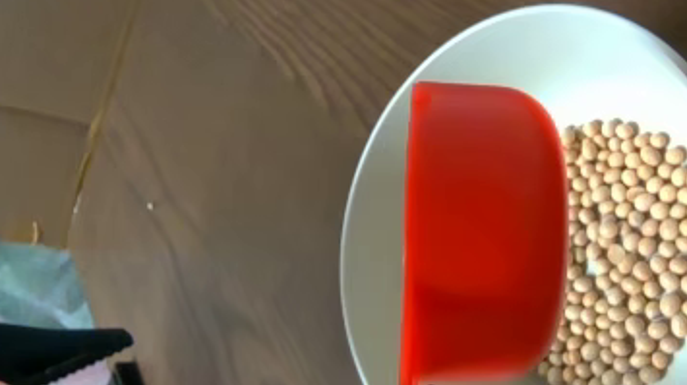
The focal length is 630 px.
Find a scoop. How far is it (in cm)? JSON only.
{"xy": [484, 163], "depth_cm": 9.9}
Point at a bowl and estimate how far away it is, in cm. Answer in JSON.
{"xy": [566, 53], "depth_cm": 23.0}
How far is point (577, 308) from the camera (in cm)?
25.6
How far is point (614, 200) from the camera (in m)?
0.249
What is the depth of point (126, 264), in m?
0.756
